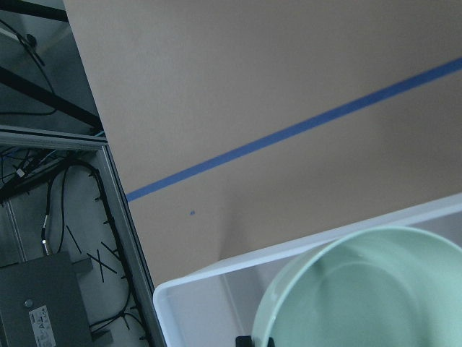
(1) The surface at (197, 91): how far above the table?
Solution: 0 centimeters.
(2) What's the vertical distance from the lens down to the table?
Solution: 33 centimeters.
